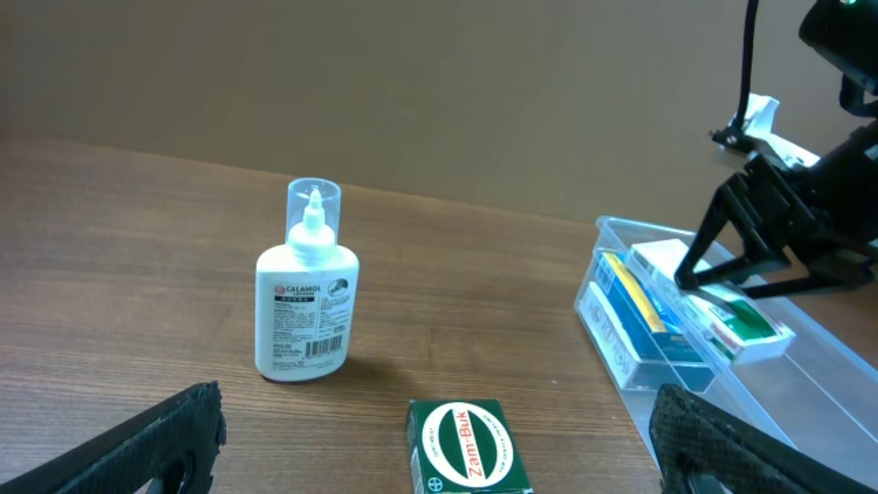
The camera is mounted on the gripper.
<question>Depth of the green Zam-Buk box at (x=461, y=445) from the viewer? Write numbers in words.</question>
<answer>twenty-six centimetres</answer>
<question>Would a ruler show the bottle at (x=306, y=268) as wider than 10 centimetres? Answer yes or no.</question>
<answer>no</answer>
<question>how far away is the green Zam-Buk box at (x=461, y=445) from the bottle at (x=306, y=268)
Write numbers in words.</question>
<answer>fourteen centimetres</answer>
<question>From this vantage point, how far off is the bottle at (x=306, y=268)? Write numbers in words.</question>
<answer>twenty-six centimetres</answer>
